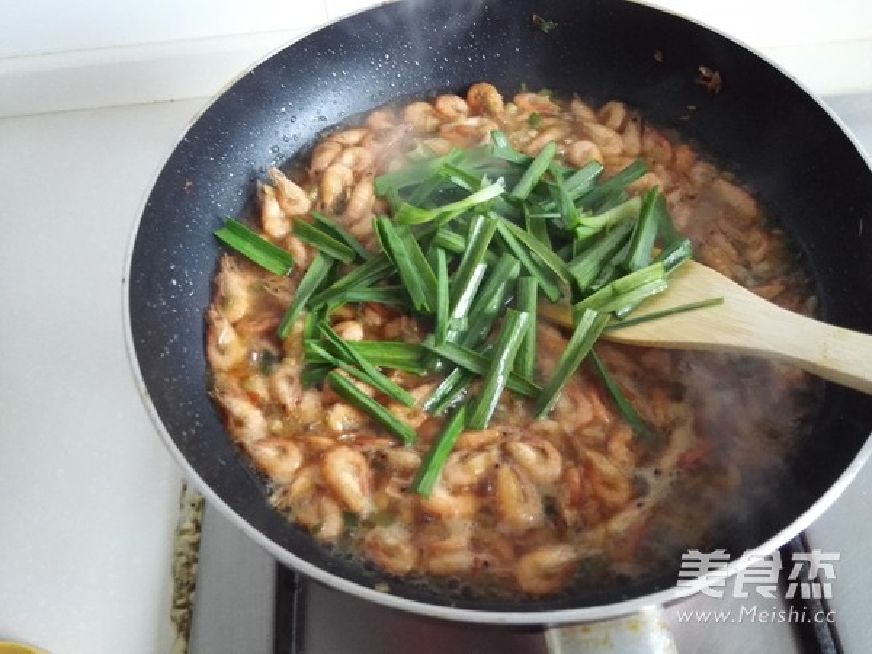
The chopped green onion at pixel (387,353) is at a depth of 0.46 meters.
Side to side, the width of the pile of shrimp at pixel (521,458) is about 0.23 meters.
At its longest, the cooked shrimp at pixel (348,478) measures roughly 0.03 meters.
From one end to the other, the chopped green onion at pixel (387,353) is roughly 0.05 meters.
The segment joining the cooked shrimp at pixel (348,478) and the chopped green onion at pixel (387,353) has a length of 0.05 meters.
